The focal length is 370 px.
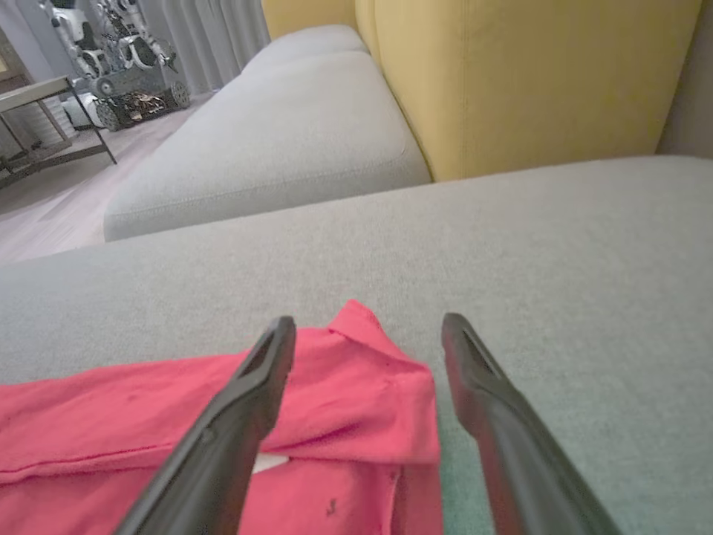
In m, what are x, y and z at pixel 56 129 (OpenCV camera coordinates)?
(-2.199, -1.009, 2.724)

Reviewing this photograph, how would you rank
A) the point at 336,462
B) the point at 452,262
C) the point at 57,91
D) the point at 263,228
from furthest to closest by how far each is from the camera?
the point at 57,91, the point at 263,228, the point at 452,262, the point at 336,462

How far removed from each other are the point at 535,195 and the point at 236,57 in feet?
12.156

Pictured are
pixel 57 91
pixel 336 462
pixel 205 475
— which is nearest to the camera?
pixel 205 475

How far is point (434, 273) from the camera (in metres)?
0.258

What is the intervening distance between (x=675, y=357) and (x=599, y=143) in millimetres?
418

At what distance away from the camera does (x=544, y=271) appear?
0.798ft

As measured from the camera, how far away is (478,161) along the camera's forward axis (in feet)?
1.708

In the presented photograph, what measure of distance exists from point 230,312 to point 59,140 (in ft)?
11.224

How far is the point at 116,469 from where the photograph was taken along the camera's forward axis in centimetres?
16.8

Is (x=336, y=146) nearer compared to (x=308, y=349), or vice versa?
(x=308, y=349)

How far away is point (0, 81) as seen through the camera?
2.333m

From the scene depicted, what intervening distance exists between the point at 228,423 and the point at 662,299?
0.820ft

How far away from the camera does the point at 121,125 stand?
2.880 meters

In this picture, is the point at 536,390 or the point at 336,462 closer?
the point at 336,462

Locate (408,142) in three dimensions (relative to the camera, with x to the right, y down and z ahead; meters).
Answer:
(0.086, -0.208, 0.627)

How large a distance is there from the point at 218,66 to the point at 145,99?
0.795 metres

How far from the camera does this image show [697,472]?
0.449 ft

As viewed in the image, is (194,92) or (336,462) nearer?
(336,462)

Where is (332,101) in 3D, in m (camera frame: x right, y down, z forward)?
(-0.050, -0.347, 0.796)

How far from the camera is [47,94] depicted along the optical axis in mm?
1845

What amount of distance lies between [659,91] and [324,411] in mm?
582

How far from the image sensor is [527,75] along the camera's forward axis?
449mm
